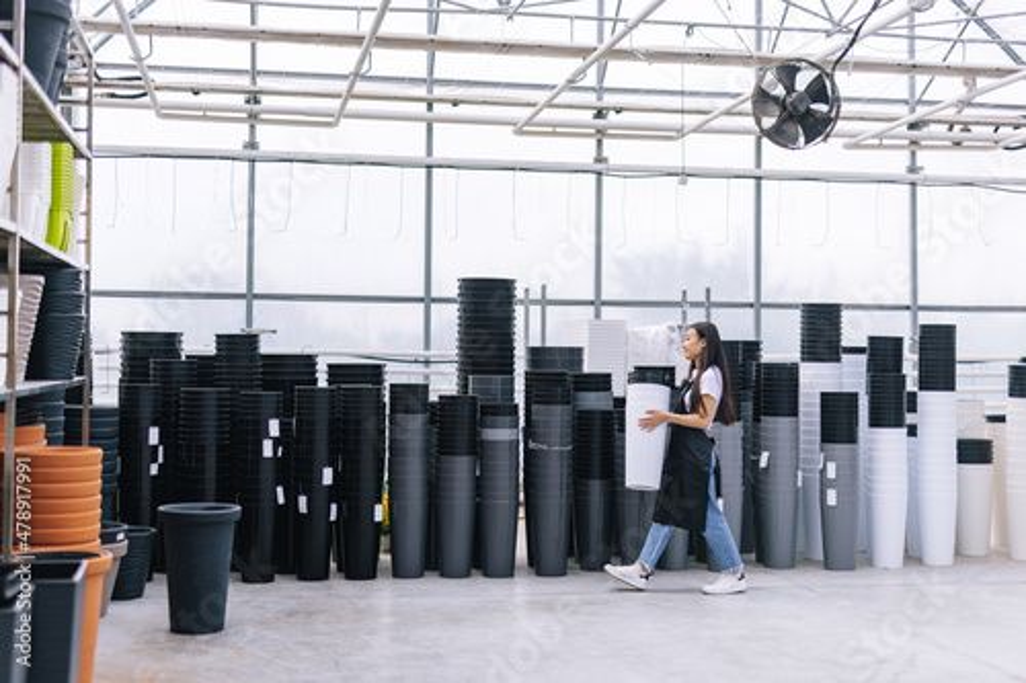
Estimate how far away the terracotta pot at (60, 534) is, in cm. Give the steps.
Opposite edges: (29, 538), (99, 532)
Real size: about 23.8 cm
Size in pixels = sqrt((99 - 29)^2 + (538 - 532)^2) = 70 px
Focal length: about 1130 px
Depth = focal length * real size / size in pixels = 1130 * 23.8 / 70 = 384.2 cm
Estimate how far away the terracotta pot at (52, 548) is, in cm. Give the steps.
Opposite edges: (14, 548), (101, 546)
Real size: about 29.1 cm
Size in pixels = sqrt((101 - 14)^2 + (548 - 546)^2) = 87 px
Depth = focal length * real size / size in pixels = 1130 * 29.1 / 87 = 378.0 cm
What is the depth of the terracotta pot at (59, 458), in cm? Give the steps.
Opposite edges: (16, 456), (102, 456)
Real size: about 29.0 cm
Size in pixels = 102 - 16 = 86 px
Depth = focal length * real size / size in pixels = 1130 * 29.0 / 86 = 381.0 cm
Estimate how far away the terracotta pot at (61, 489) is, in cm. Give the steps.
Opposite edges: (30, 492), (101, 488)
Real size: about 23.6 cm
Size in pixels = sqrt((101 - 30)^2 + (492 - 488)^2) = 71 px
Depth = focal length * real size / size in pixels = 1130 * 23.6 / 71 = 375.6 cm
